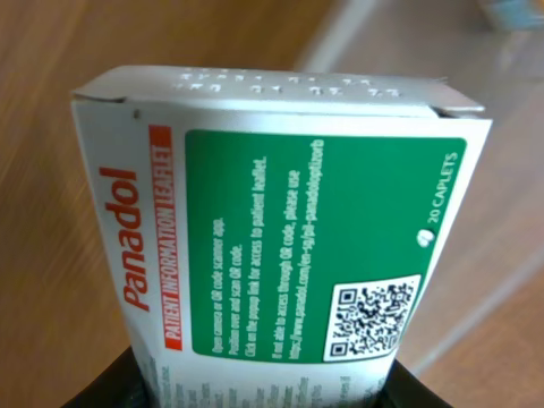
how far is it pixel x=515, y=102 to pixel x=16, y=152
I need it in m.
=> 0.369 m
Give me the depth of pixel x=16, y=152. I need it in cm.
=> 29.0 cm
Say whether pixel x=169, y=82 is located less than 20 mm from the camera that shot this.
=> no
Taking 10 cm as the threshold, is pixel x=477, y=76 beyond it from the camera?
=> yes
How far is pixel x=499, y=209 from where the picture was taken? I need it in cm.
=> 26.1 cm
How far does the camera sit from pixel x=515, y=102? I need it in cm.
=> 24.1 cm
